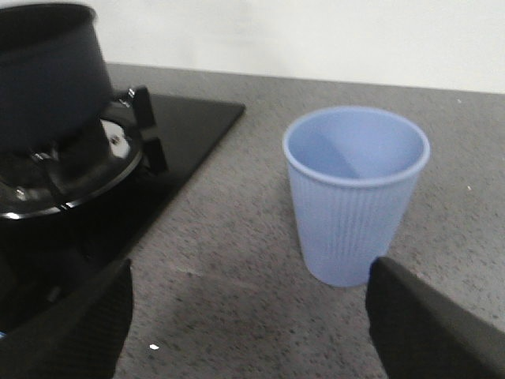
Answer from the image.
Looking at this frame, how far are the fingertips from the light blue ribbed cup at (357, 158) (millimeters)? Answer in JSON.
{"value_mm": 181}
